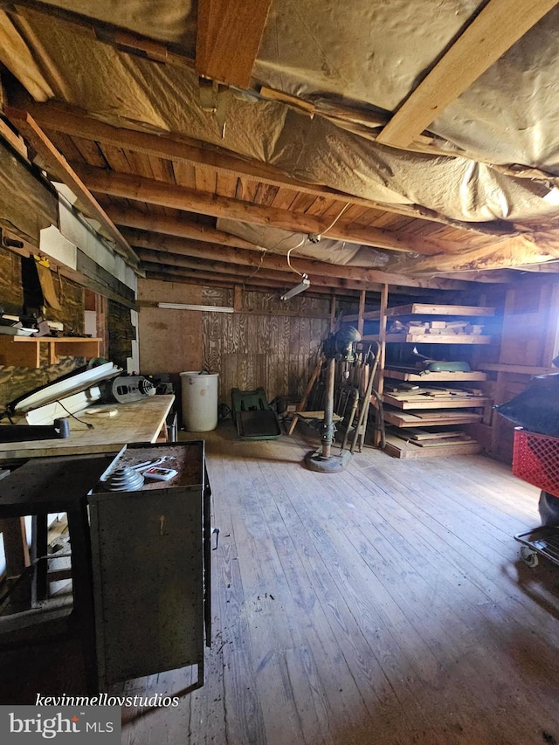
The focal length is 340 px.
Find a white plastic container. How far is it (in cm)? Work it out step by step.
Pixel: (199, 401)
Edges: (198, 372), (200, 431)
Apparent span = sqrt((200 - 198)**2 + (431 - 372)**2) = 59 px
Real span ~ 79.5 cm
Distance = focal length * real span / apparent span = 340 * 79.5 / 59 = 458.1 cm
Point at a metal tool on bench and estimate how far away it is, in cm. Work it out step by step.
Pixel: (127, 389)
Edges: (101, 391), (155, 386)
Apparent span = sqrt((155 - 101)**2 + (391 - 386)**2) = 54 px
Real span ~ 46.3 cm
Distance = focal length * real span / apparent span = 340 * 46.3 / 54 = 291.5 cm
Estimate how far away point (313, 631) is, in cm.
186.3
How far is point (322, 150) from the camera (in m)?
1.763
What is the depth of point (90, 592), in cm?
151.7
